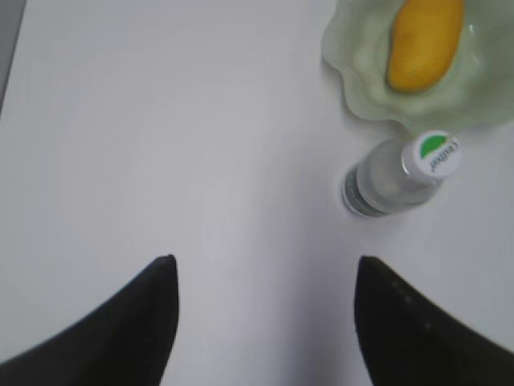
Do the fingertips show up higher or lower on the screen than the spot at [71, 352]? higher
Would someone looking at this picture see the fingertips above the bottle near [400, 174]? no
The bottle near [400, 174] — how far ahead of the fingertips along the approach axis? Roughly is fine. 0.16 metres
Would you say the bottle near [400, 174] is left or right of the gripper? right
